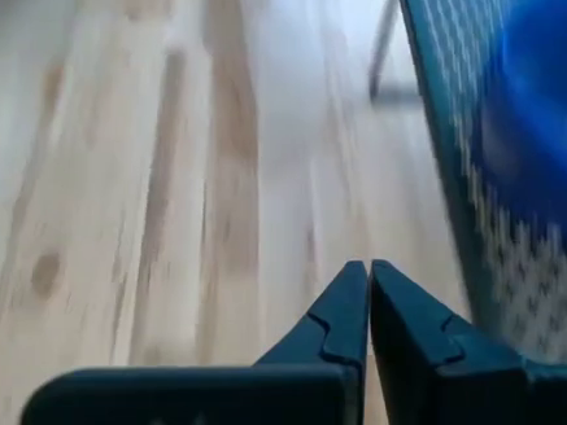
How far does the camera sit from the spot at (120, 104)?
Roughly 15in.

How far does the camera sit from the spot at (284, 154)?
Roughly 15in.

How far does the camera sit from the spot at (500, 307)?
Roughly 7in.

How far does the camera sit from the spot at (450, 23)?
Roughly 10in.

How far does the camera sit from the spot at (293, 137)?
Roughly 15in.

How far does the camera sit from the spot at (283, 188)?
Roughly 14in.

